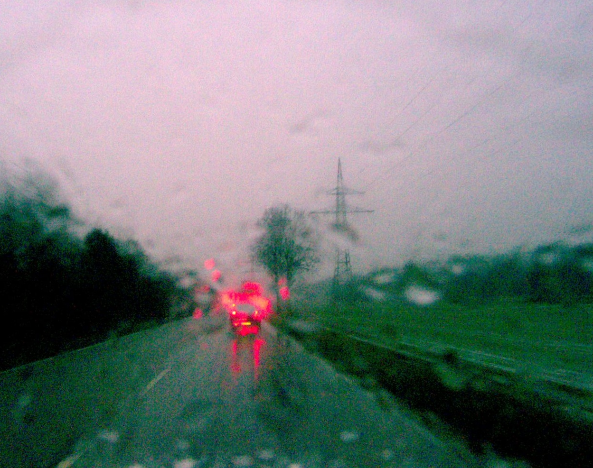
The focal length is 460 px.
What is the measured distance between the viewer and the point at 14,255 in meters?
21.9

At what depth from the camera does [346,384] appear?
892 cm

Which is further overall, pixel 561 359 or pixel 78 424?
pixel 561 359

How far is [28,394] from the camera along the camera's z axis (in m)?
7.09

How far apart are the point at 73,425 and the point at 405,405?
4.74 m

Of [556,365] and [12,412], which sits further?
[556,365]

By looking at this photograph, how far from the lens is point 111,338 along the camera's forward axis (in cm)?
1883

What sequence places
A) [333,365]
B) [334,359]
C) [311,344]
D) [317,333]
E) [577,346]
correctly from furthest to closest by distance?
[577,346] > [317,333] > [311,344] > [334,359] > [333,365]

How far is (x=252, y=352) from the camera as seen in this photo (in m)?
22.3

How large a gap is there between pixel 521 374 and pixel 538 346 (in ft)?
43.8

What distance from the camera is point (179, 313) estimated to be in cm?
4938

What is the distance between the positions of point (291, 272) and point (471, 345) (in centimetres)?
1787

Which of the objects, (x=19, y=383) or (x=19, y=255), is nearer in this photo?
(x=19, y=383)

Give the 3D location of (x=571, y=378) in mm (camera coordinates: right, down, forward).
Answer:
(10233, 5526, 18580)

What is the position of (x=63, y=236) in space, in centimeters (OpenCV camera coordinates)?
(-1416, 7, 2632)

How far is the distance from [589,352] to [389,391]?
2384 centimetres

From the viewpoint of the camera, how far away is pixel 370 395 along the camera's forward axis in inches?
297

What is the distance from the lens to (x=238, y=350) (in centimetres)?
2223

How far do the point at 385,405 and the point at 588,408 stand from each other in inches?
325

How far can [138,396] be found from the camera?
6960 millimetres

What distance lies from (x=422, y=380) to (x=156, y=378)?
511 centimetres

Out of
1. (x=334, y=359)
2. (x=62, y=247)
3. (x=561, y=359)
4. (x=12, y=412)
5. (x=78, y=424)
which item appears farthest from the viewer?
(x=62, y=247)

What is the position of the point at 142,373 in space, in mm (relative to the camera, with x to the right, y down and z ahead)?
(-3393, 2981, 9380)
